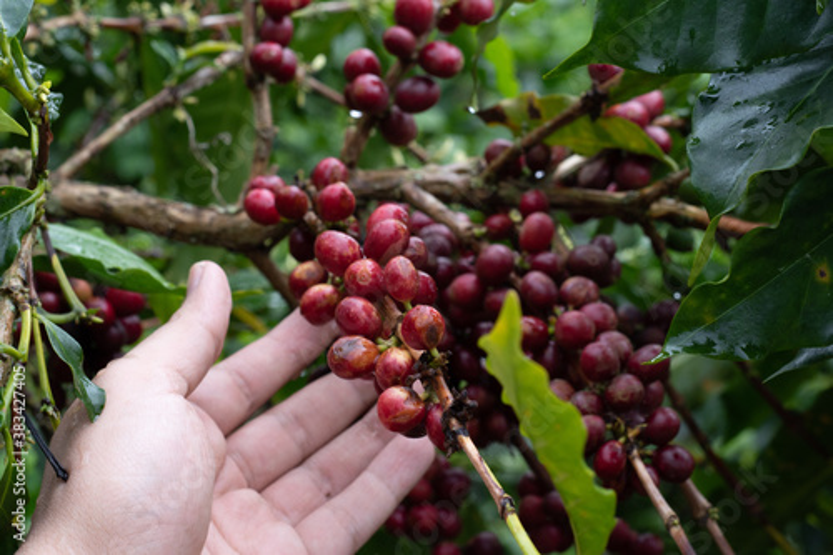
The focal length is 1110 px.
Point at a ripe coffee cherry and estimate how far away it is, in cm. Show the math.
Position in the image: (352, 357)
Opposite edges: (327, 360), (377, 354)
Apparent size = sqrt((377 - 327)**2 + (360 - 354)**2) = 50 px
Actual size ~ 1.5 cm
Distance from the camera = focal length * actual size / apparent size = 1110 * 1.5 / 50 = 33.3 cm
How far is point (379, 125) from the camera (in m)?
0.44
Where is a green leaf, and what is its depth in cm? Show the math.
Position in the image: (573, 132)
Opposite edges: (480, 110), (675, 164)
Apparent size = sqrt((675 - 480)**2 + (164 - 110)**2) = 202 px
Actual size ~ 7.4 cm
Distance from the camera = focal length * actual size / apparent size = 1110 * 7.4 / 202 = 40.7 cm
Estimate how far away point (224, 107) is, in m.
0.52
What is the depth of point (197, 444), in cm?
35.4
